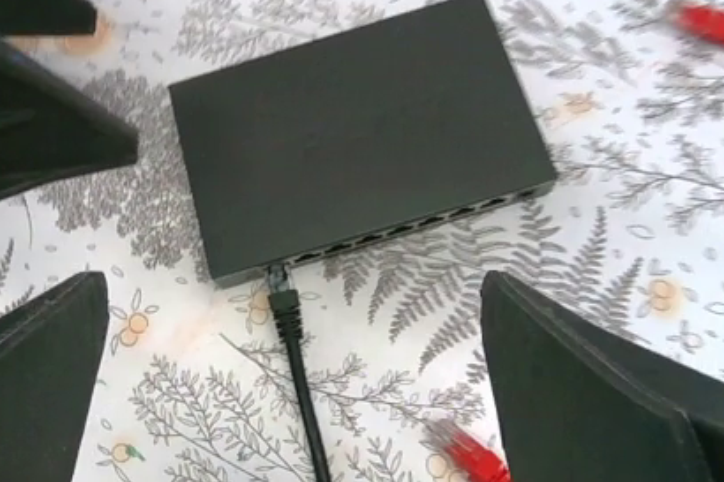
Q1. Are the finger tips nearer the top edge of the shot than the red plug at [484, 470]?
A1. yes

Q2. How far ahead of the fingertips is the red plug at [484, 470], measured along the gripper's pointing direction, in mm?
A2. 15 mm

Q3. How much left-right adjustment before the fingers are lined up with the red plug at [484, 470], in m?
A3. 0.08 m right

